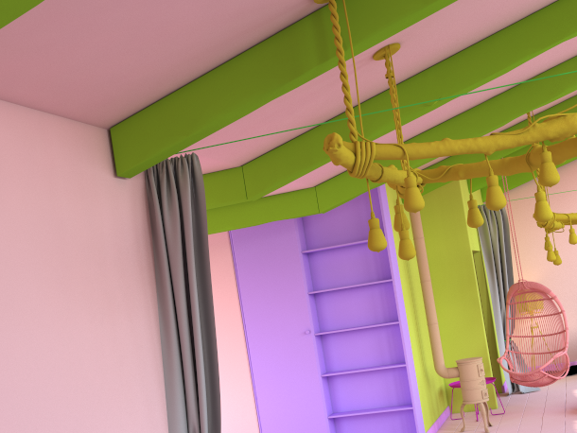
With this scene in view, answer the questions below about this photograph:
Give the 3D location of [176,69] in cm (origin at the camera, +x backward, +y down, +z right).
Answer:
(-441, -76, -58)

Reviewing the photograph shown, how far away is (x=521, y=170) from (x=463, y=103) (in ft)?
10.2

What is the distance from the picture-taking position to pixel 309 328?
9.38 meters

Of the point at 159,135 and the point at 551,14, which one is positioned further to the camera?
the point at 551,14

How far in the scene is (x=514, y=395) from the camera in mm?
11716

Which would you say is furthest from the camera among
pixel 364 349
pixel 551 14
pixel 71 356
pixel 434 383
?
pixel 434 383

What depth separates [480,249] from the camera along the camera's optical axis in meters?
12.5

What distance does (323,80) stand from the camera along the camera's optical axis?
557cm

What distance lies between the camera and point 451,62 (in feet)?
20.4

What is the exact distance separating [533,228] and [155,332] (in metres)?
10.3

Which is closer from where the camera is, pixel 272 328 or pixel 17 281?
pixel 17 281

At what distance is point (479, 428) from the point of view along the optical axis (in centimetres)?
964

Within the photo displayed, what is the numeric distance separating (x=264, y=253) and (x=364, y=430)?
2.31 meters

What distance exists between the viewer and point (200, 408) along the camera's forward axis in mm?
4825

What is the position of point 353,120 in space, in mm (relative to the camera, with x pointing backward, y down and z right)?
(-4172, -471, 320)

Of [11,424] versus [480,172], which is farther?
[480,172]

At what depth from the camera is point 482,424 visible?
388 inches

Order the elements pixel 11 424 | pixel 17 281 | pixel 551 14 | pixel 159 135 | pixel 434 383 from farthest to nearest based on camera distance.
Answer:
1. pixel 434 383
2. pixel 551 14
3. pixel 159 135
4. pixel 17 281
5. pixel 11 424

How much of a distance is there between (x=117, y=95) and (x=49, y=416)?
168cm

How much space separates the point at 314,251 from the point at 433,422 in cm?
254

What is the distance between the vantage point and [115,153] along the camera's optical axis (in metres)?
4.77

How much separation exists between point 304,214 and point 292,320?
4.74 feet

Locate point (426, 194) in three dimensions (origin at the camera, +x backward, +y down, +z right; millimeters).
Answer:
(-11260, -294, 1844)
